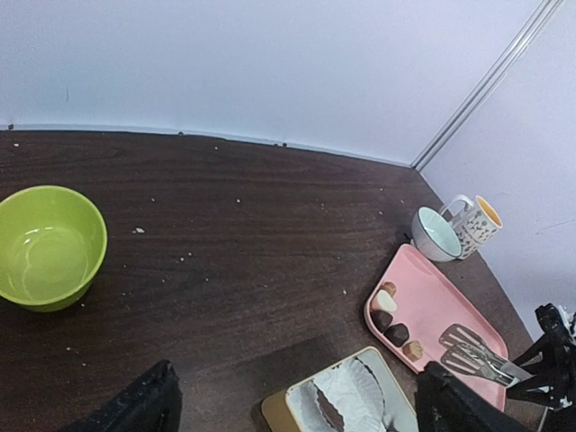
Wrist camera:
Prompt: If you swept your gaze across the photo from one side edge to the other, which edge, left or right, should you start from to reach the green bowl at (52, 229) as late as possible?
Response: right

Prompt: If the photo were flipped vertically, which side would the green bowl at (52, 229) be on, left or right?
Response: left

